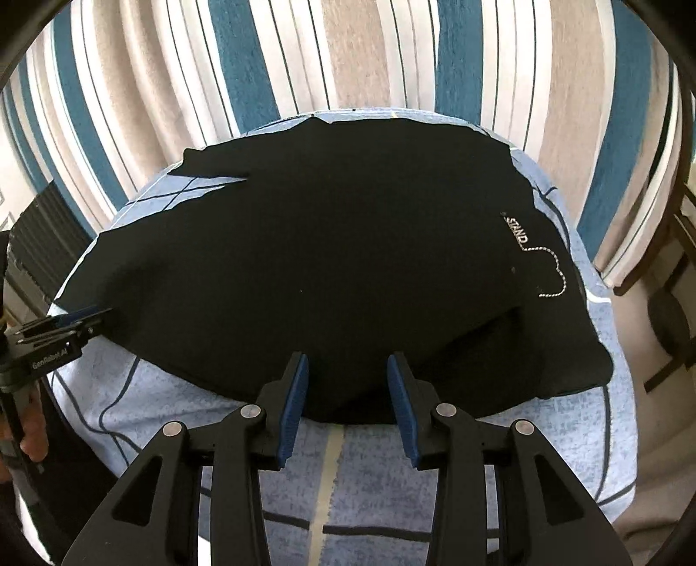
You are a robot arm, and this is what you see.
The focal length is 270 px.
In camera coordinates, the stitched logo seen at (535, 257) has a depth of 142mm.
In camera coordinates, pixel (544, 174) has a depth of 253mm.
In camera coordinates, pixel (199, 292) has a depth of 177mm.
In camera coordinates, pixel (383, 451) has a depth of 109mm.
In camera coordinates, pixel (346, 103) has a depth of 450mm.
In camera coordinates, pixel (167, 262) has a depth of 209mm.
